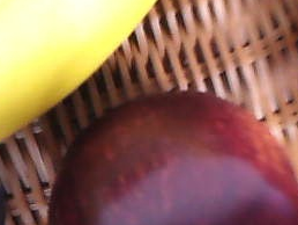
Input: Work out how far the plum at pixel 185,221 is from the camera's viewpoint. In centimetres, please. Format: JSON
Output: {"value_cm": 10.9}
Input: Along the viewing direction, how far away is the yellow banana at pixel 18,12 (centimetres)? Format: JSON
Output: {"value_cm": 11.4}
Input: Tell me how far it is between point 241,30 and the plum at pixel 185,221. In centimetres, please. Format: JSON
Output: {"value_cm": 7.5}
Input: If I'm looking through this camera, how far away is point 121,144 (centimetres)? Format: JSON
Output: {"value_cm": 12.1}
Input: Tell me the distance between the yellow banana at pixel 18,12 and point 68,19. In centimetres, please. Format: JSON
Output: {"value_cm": 1.1}
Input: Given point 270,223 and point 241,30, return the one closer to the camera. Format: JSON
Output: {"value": "point 270,223"}
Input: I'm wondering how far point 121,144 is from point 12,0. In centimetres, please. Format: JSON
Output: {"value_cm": 4.0}
